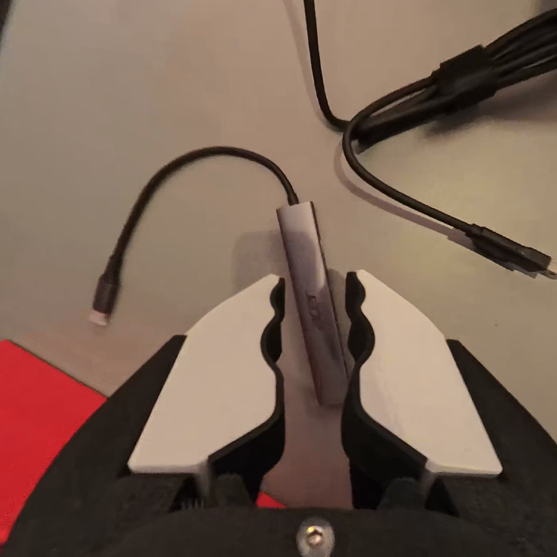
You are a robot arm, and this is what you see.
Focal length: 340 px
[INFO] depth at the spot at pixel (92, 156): 0.229 m.
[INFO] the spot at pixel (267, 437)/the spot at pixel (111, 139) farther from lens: The spot at pixel (111, 139).
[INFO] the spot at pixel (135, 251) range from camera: 0.229 m.
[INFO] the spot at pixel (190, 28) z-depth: 0.206 m.
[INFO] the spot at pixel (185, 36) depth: 0.207 m.
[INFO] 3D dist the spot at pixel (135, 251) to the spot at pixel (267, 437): 0.187 m.
